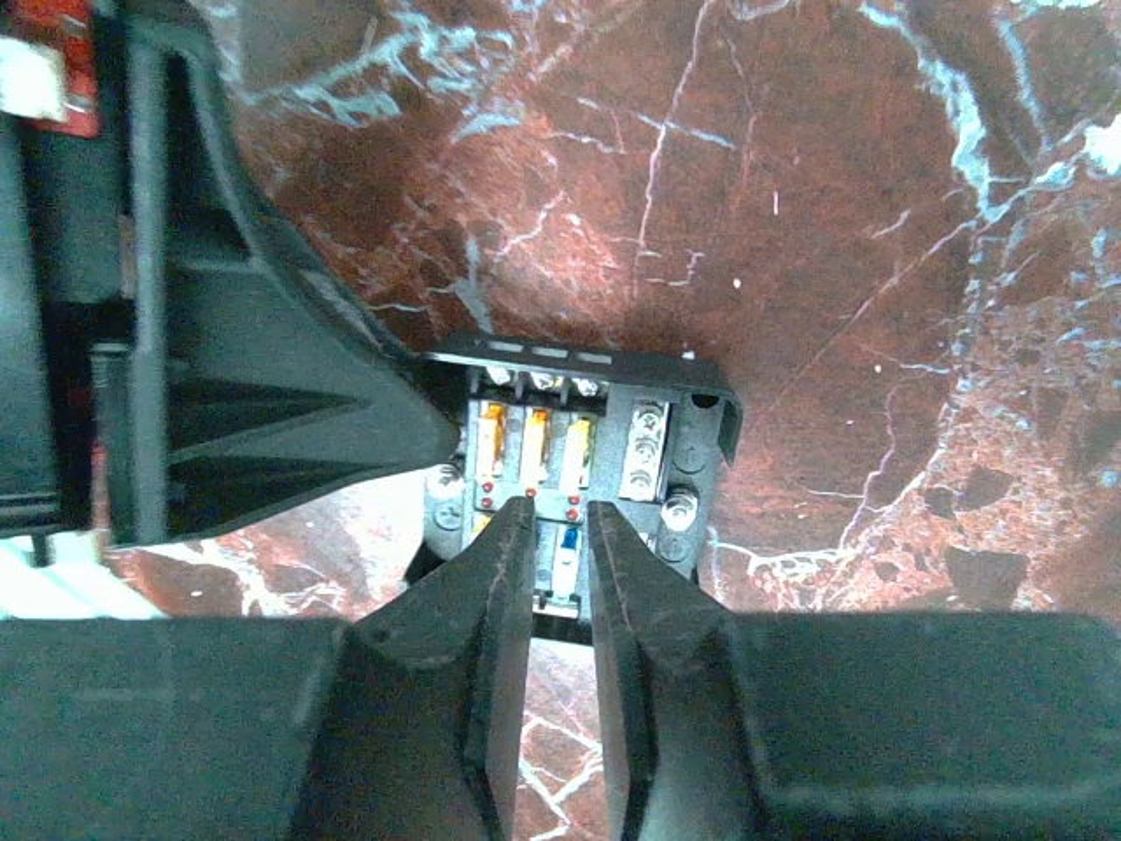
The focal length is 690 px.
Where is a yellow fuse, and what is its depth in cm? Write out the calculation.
Pixel: (493, 412)
Opposite edges: (487, 476), (494, 403)
Apparent span = sqrt((494 - 487)^2 + (476 - 403)^2) = 73 px
Actual span ≈ 2.0 cm
Depth = focal length * actual span / apparent span = 690 * 2.0 / 73 = 18.9 cm
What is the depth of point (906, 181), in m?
0.181
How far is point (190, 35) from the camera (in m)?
0.098
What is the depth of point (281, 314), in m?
0.134
